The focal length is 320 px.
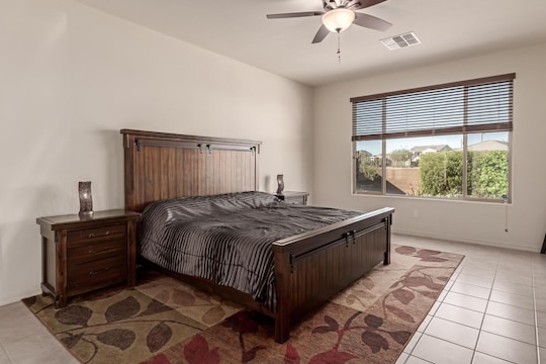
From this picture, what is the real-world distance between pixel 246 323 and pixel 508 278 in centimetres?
284

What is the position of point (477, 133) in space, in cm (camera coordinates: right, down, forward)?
(317, -74, 477)

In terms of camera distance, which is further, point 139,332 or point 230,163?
point 230,163

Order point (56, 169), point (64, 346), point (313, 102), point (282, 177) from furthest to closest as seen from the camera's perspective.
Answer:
point (313, 102)
point (282, 177)
point (56, 169)
point (64, 346)

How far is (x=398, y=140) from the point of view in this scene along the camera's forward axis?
5619mm

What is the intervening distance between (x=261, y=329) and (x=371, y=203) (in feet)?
13.4

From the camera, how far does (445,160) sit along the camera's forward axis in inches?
202

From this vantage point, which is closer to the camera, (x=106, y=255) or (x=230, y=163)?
(x=106, y=255)

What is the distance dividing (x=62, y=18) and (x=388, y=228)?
4098 millimetres

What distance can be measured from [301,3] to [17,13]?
8.53 ft

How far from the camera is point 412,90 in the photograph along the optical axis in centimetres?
527

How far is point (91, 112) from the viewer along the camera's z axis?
3.37m

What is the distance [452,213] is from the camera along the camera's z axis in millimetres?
4924

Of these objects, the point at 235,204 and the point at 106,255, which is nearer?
the point at 106,255

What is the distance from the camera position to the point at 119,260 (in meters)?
3.08

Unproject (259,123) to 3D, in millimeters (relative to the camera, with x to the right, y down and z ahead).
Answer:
(-224, -989, 5372)

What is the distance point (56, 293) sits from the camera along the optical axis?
2740mm

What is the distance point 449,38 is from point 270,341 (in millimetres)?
4134

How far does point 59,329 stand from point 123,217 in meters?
1.02

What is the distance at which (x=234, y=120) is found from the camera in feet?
16.2

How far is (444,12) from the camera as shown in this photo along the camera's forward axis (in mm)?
3276

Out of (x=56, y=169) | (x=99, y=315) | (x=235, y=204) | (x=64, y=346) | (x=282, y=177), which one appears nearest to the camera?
(x=64, y=346)

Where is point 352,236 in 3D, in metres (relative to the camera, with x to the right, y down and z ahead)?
(0.75, 0.51, 2.96)
